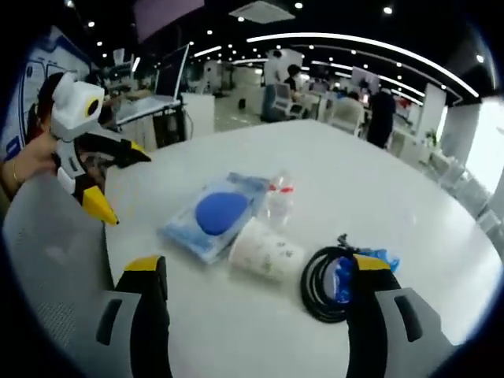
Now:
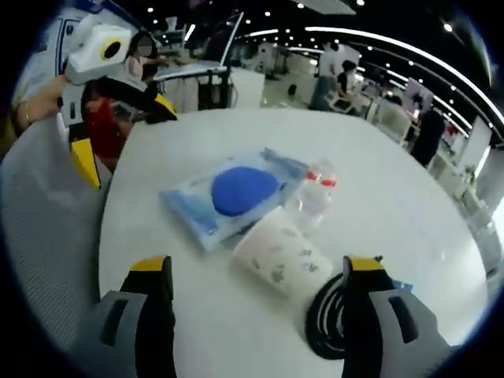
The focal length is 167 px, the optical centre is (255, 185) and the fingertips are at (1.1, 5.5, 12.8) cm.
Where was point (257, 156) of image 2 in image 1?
[225, 181]
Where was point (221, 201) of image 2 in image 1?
[207, 225]
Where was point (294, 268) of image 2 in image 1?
[276, 257]
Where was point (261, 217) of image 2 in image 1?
[241, 229]
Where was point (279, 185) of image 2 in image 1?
[249, 201]
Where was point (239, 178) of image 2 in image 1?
[216, 203]
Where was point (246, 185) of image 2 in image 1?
[223, 207]
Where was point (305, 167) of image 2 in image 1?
[267, 181]
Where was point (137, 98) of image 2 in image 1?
[115, 148]
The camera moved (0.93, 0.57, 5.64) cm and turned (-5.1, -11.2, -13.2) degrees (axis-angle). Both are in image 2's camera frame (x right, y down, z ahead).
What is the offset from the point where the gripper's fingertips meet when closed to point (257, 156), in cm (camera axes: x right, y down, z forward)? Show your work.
Same point in image 1: (225, 181)
Lens distortion: small
With the camera's turn undone = (225, 181) rotated by (5.1, 11.2, 13.2) degrees = (261, 163)
Parallax in y = 163 − 156 = 7 px, too small to triangulate
Estimated depth ≈ 31.0 cm
Right of the camera ≈ 0.2 cm
Down from the camera ≈ -5.5 cm
From the fingertips = (right, down, depth) − fingertips = (0.2, -5.5, 31.0) − (1.1, 5.5, 12.8) = (-0.9, -11.0, 18.2) cm
Between the fingers? no
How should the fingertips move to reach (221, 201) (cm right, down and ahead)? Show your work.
Same point in image 1: (207, 225)
Lens distortion: too large to triangulate
Estimated depth ≈ 21.1 cm
Right of the camera = (x − centre x) × depth / focal length = (221 − 255) × 21.1 / 167 = -4.3 cm
Down from the camera = (y − centre y) × depth / focal length = (201 − 185) × 21.1 / 167 = 2.0 cm
From the fingertips = (right, down, depth) − fingertips = (-4.3, 2.0, 21.1) − (1.1, 5.5, 12.8) = (-5.4, -3.5, 8.3) cm
Between the fingers? no
